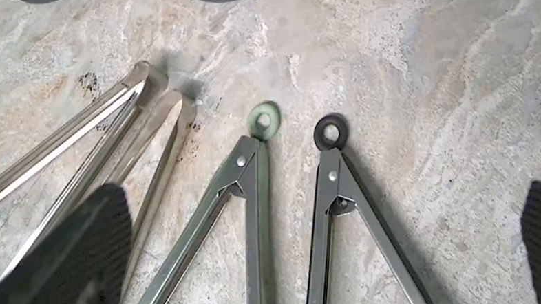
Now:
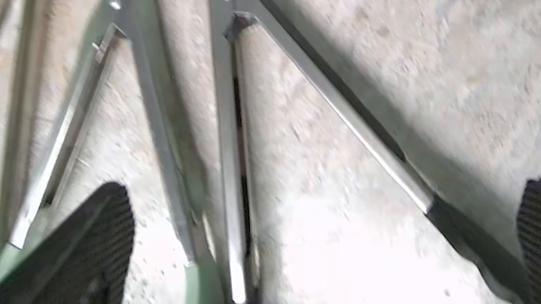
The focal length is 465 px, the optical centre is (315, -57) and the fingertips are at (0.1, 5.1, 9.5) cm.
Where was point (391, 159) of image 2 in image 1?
out of view
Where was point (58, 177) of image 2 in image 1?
out of view
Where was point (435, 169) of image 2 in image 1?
out of view
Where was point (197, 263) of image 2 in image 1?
out of view
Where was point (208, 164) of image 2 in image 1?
out of view
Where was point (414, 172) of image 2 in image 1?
out of view
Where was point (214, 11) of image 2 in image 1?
[320, 189]
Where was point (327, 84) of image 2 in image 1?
[408, 285]
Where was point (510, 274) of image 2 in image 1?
out of view
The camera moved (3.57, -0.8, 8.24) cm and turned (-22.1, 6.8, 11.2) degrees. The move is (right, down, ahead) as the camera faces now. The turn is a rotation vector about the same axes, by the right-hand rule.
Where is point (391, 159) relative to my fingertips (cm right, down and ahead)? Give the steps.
In image 1: out of view, so can't triangulate
Estimated depth ≈ 21.7 cm
Right of the camera ≈ 3.6 cm
Down from the camera ≈ 9.4 cm
Offset = (right, down, depth) − fingertips = (3.6, 9.4, 21.7) − (0.1, 5.1, 9.5) = (3.5, 4.3, 12.2) cm
Between the fingers? no
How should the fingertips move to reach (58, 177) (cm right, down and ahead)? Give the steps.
In image 1: out of view, so can't triangulate
Estimated depth ≈ 25.9 cm
Right of the camera ≈ -14.4 cm
Down from the camera ≈ 12.2 cm
Offset = (right, down, depth) − fingertips = (-14.4, 12.2, 25.9) − (0.1, 5.1, 9.5) = (-14.5, 7.1, 16.4) cm
Between the fingers? no
